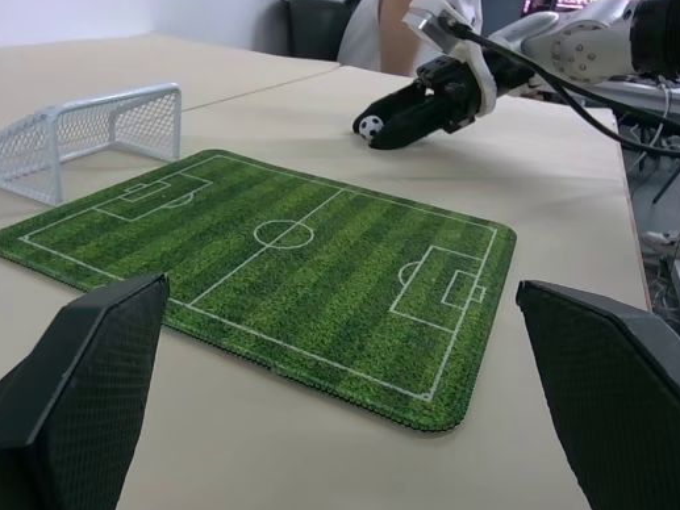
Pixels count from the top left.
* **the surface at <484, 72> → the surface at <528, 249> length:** 17.8 cm
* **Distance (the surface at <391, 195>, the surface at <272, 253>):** 12.0 cm
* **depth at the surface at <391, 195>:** 35.3 cm
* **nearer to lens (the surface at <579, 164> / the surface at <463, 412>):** the surface at <463, 412>
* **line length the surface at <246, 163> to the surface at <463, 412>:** 25.4 cm
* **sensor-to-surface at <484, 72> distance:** 41.6 cm
